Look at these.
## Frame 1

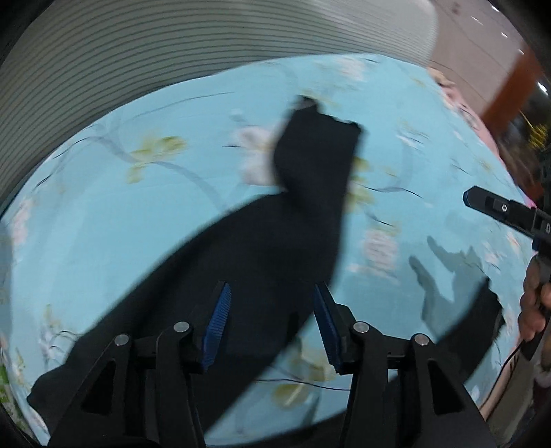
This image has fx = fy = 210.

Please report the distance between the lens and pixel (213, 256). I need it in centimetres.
Roughly 17.3 centimeters.
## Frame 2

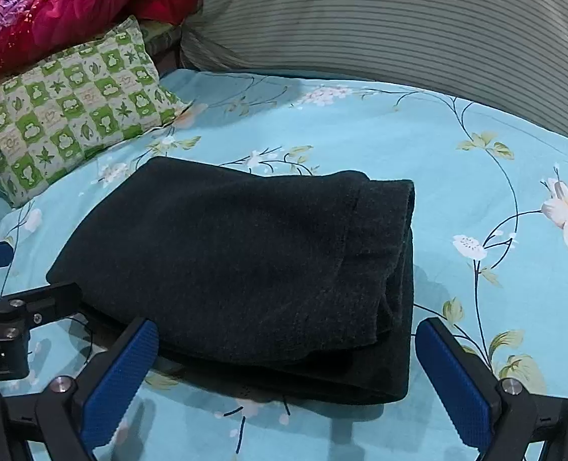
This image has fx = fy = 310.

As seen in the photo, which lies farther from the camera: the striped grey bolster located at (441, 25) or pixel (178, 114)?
Pixel (178, 114) is more distant.
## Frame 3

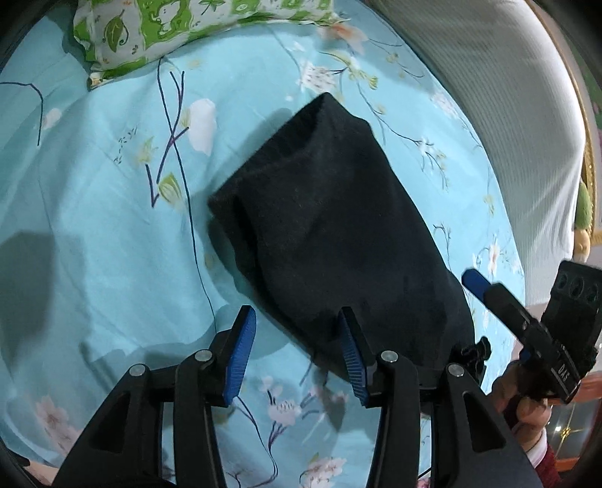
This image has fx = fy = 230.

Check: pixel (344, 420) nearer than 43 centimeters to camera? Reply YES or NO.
YES.
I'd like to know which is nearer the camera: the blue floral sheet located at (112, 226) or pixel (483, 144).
Should be the blue floral sheet located at (112, 226).
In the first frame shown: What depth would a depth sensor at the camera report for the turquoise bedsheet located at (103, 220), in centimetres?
16.1 centimeters, roughly.
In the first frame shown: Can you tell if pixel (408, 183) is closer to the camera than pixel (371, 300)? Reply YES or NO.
NO.
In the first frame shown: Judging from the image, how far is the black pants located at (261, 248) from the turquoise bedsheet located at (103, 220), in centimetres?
Around 16.1 centimeters.
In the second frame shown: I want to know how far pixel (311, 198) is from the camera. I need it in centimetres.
16.2 centimeters, roughly.
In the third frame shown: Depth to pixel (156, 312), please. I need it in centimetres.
The camera is 11.5 centimeters from pixel (156, 312).
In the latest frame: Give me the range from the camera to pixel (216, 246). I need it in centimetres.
14.0 centimeters.
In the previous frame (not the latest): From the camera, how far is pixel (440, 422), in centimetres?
Its depth is about 12.7 centimeters.
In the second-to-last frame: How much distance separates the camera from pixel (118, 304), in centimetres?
About 15.1 centimeters.
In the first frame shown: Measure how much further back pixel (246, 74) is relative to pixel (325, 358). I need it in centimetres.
Pixel (246, 74) is 8.9 centimeters farther back.
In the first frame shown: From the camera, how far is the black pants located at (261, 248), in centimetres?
Depth: 18.0 centimeters.
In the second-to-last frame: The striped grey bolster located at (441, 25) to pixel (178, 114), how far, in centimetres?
It's about 40.1 centimeters.
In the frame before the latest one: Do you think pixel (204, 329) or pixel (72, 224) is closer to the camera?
Pixel (204, 329), I think.
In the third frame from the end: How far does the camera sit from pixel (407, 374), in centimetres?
Estimated at 5.5 centimeters.
